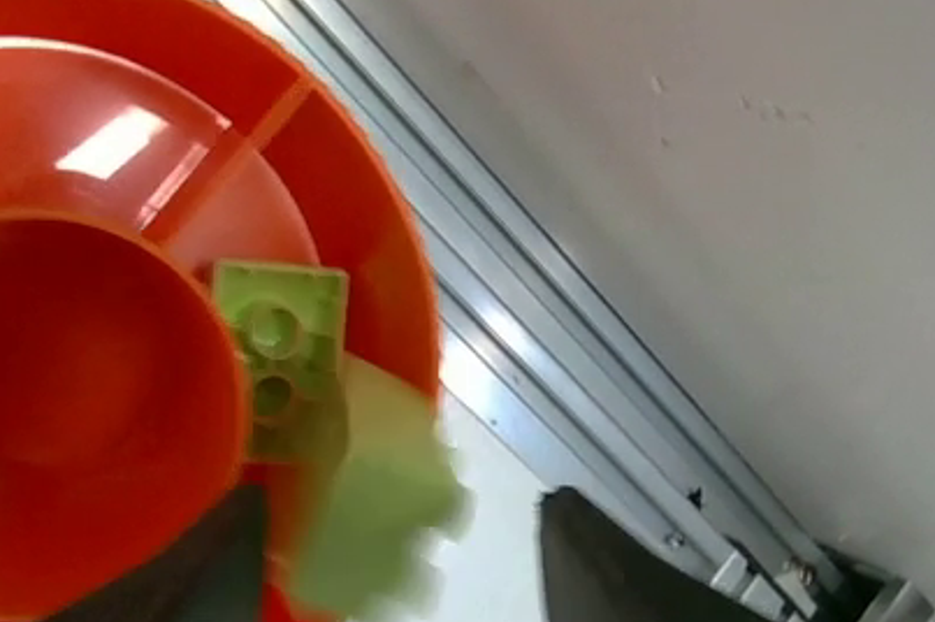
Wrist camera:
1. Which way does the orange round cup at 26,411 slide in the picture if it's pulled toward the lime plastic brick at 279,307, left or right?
Right
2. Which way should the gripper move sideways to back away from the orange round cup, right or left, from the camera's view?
Right
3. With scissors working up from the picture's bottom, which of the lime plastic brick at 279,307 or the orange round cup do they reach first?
The orange round cup
